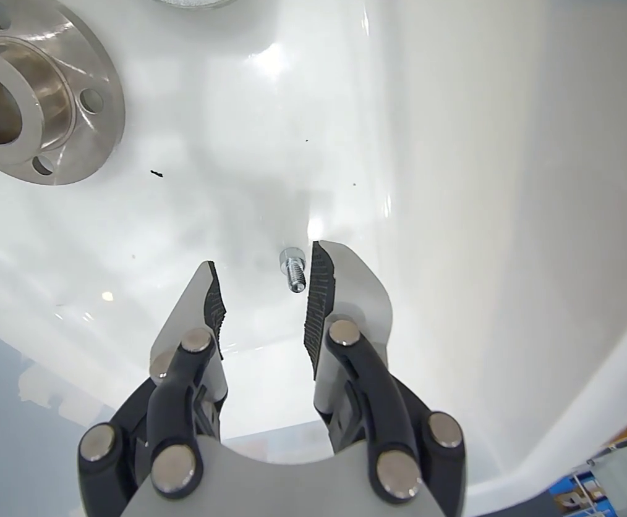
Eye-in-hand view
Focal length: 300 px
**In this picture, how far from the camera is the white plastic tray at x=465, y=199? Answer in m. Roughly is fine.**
Approximately 0.14 metres

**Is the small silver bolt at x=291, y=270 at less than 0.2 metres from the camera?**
Yes

